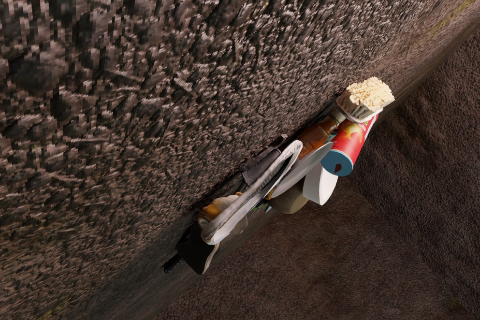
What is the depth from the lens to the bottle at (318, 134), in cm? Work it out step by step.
Opposite edges: (337, 108), (298, 160)
Real span across the view ≈ 14.4 cm
Span in pixels = √((337 - 298)² + (160 - 108)²) = 65 px
Focal length ≈ 440 px
Distance from the camera = focal length · real span / span in pixels = 440 · 14.4 / 65 = 97.5 cm
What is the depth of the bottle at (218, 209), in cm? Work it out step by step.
Opposite edges: (200, 227), (240, 192)
Real span across the view ≈ 10.9 cm
Span in pixels = √((240 - 200)² + (227 - 192)²) = 53 px
Distance from the camera = focal length · real span / span in pixels = 440 · 10.9 / 53 = 90.5 cm
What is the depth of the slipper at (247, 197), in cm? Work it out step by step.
Opposite edges: (204, 241), (302, 145)
Real span across the view ≈ 26.0 cm
Span in pixels = √((302 - 204)² + (241 - 145)²) = 137 px
Distance from the camera = focal length · real span / span in pixels = 440 · 26.0 / 137 = 83.5 cm
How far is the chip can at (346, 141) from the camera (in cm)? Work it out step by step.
Opposite edges: (374, 115), (345, 176)
Real span across the view ≈ 17.0 cm
Span in pixels = √((374 - 345)² + (176 - 115)²) = 68 px
Distance from the camera = focal length · real span / span in pixels = 440 · 17.0 / 68 = 110.0 cm
